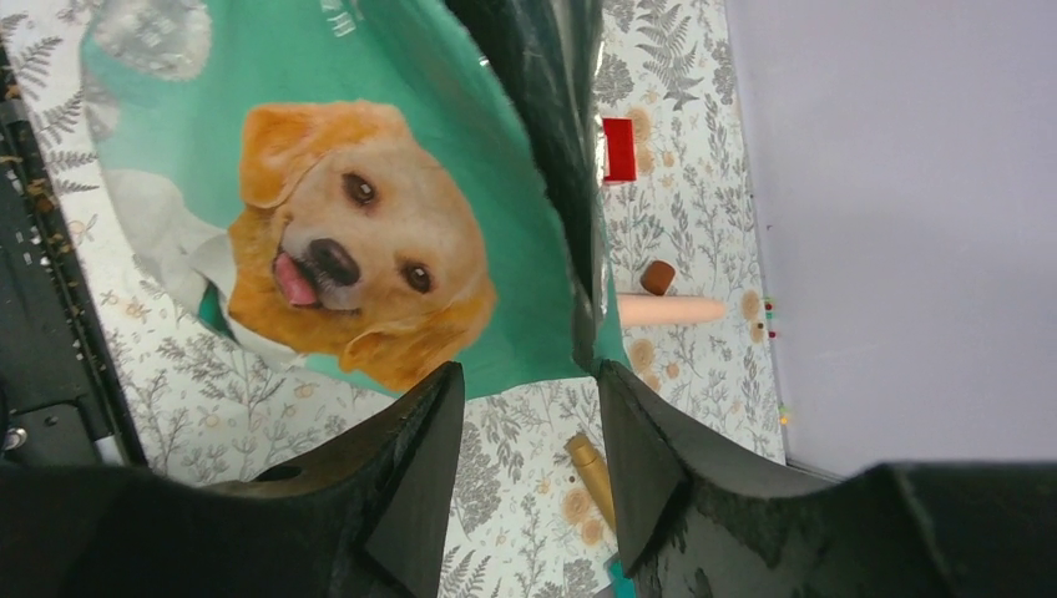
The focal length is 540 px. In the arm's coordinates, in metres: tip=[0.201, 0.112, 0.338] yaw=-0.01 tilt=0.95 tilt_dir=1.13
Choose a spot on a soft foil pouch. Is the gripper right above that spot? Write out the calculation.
Soft foil pouch: pixel (339, 218)
Where the gripper would land: (451, 348)
Gap right in the picture: about -0.036 m
Gap up in the picture: about 0.048 m
Picture right, in the arm's axes = (cos(yaw), sin(yaw)) = (cos(-0.01), sin(-0.01)) = (1.000, -0.010)
Picture up, in the arm's axes = (-sin(yaw), cos(yaw)) = (0.010, 1.000)
Move = gap right * picture right + gap up * picture up = -0.036 * (1.000, -0.010) + 0.048 * (0.010, 1.000) = (-0.036, 0.048) m
Target = tip + move = (0.201, 0.112) + (-0.036, 0.048) = (0.165, 0.160) m
Distance to move = sqrt((-0.036)^2 + 0.048^2) = 0.060 m
Lined up (within 0.02 m)? 0.060 >= 0.02, so no
